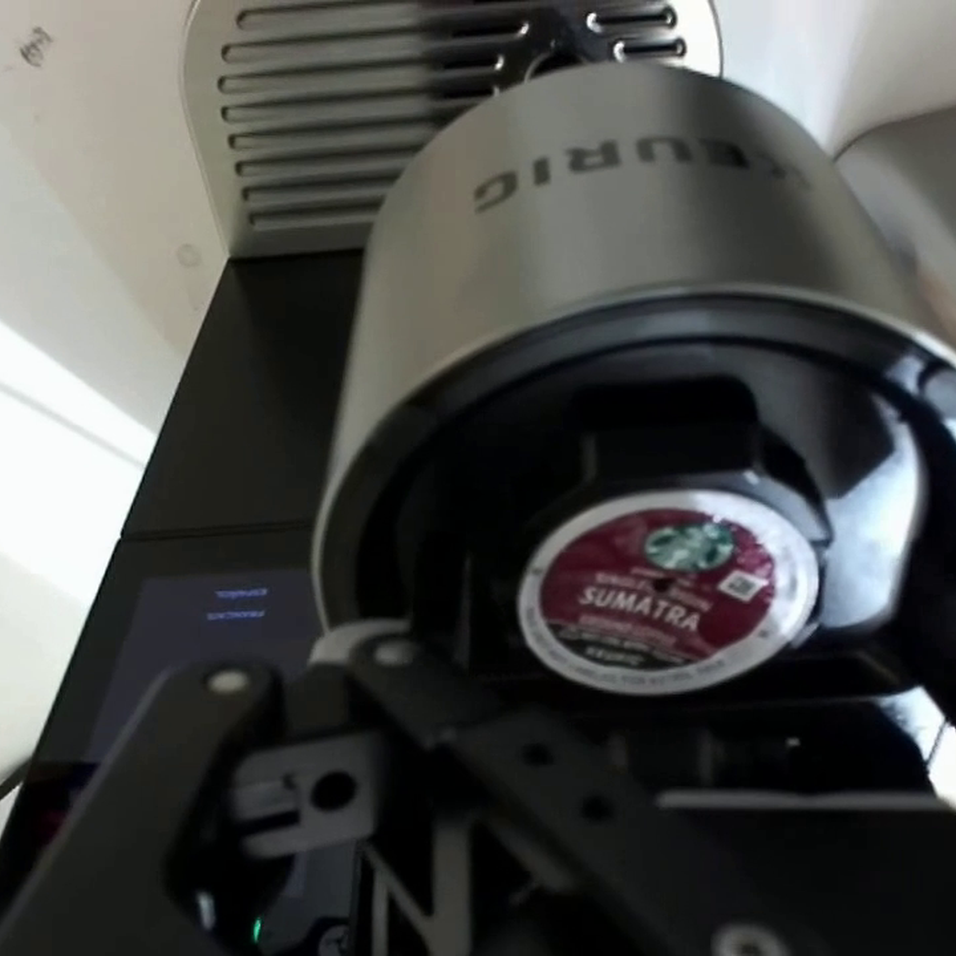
Query: pos of the chamber relative to cam, x right, y down, z forward, in centimeters
Result: (2.5, -0.4, 14.8)
Query: Where is the coffee pod located with respect to the camera? Answer as x, y, z in centimeters, with axes x right, y down, z forward.
Result: (2.8, 1.9, 16.8)
